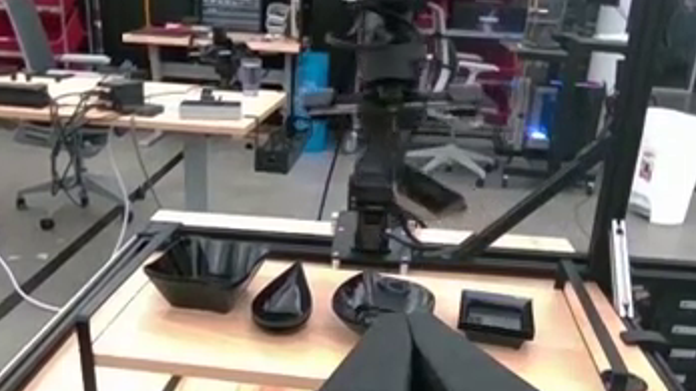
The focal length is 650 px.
how far away is point (293, 367) from the camera in this shot
Report lengths in cm.
~48.6 centimeters
In terms of depth, which comes first from the camera: point (394, 137) or point (285, 301)?
point (285, 301)
Give me the depth of point (271, 357). Report lengths in cm.
~49.9 centimeters
what's the real distance point (626, 285) to point (578, 57)
Report lengths in cm.
~301.1 centimeters
How far is point (293, 367) located from point (394, 137) in cm?
~27.2 centimeters
